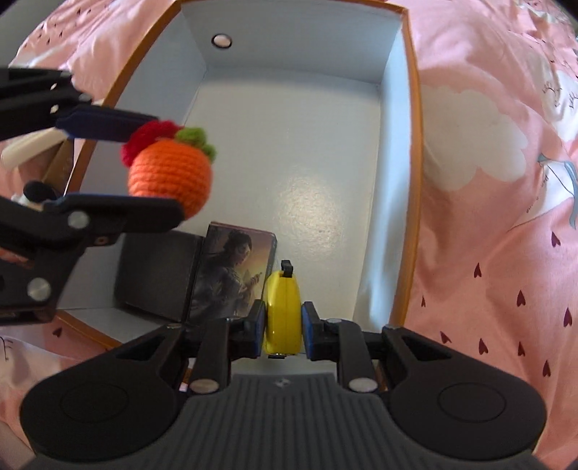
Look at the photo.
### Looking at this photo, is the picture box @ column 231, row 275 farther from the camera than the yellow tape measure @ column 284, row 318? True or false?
true

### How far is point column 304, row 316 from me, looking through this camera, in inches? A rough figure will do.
Maybe 5 in.

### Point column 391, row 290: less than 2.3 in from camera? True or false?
false

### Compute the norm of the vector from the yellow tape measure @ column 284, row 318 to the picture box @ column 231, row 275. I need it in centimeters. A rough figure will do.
9 cm or so.

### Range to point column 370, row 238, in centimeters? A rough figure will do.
It's 22 cm away.

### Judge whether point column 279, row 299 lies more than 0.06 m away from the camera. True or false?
true

